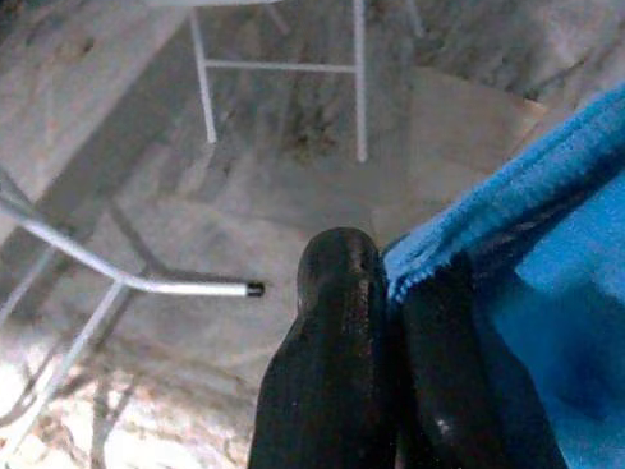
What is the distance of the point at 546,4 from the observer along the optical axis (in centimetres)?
114.0

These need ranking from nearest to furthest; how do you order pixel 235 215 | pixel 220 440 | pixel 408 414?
pixel 408 414 → pixel 220 440 → pixel 235 215

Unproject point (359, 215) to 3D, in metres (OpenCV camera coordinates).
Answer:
(0.089, -0.037, 0.966)

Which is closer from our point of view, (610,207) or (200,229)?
(610,207)

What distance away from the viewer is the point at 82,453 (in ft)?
2.928

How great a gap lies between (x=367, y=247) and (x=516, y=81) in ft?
3.559

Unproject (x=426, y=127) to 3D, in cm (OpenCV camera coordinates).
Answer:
(23.1, -21.9, 103.9)

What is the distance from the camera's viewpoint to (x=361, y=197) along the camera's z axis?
988mm

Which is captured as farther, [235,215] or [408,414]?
[235,215]

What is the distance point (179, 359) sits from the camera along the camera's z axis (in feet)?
3.046

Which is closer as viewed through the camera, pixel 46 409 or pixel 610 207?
pixel 610 207

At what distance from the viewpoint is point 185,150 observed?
1.240 meters

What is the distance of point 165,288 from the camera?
91.7 centimetres

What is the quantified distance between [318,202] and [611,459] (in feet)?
3.055

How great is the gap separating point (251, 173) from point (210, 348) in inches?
15.46

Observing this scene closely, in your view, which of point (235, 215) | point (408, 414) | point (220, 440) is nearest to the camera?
point (408, 414)

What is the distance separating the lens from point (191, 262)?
103.8cm

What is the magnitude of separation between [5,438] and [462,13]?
1292 millimetres

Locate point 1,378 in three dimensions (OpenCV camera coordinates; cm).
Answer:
(-59.2, 27.6, 102.4)

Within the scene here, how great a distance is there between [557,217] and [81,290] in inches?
44.40

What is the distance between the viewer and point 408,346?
0.067m

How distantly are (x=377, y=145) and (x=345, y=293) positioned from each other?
1.009m

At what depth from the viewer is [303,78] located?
4.114 feet
